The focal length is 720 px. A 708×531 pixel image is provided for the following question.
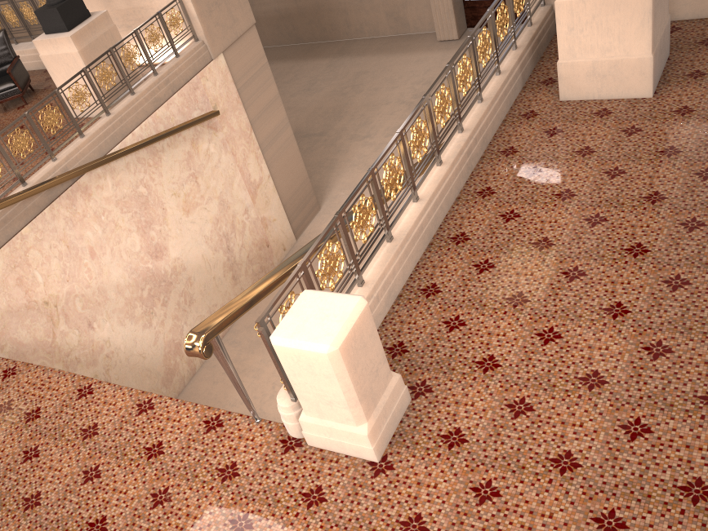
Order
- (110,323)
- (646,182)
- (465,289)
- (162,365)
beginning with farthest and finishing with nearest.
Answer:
(162,365), (110,323), (646,182), (465,289)

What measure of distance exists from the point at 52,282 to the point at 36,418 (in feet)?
9.59

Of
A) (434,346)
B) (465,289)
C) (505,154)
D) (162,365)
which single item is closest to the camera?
(434,346)

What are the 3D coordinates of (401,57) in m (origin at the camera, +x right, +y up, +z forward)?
(0.96, 4.23, 15.36)

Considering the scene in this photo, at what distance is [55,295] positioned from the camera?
7.34 meters

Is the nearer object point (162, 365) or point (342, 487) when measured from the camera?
point (342, 487)

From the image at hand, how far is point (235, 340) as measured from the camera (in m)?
9.58

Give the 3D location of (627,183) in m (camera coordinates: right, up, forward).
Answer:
(1.83, 0.54, 4.96)

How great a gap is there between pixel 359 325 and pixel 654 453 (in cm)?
149

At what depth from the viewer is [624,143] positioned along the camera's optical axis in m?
5.35

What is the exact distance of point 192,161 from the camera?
8977 mm

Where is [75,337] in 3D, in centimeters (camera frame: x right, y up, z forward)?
(-298, -76, 758)

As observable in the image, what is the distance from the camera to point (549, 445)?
11.4 feet

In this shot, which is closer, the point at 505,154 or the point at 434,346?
the point at 434,346

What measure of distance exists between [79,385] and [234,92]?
5.65 meters

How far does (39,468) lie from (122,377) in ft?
13.0

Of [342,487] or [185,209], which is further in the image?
[185,209]

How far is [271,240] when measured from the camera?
34.4 feet

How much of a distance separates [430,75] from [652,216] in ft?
33.6

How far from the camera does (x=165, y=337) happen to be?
8.75 m

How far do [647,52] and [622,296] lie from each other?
2311 mm

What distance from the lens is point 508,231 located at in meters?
4.91

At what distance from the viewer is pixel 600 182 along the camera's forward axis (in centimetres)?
506
